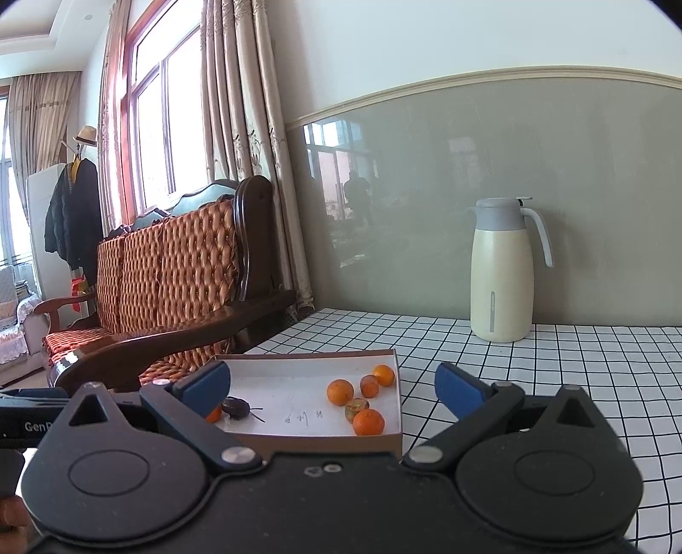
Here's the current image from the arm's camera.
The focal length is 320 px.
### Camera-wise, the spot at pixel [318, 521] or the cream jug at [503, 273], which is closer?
Going with the spot at pixel [318, 521].

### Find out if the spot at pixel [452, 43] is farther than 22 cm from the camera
yep

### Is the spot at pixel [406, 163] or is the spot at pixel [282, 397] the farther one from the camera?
I'd go with the spot at pixel [406, 163].

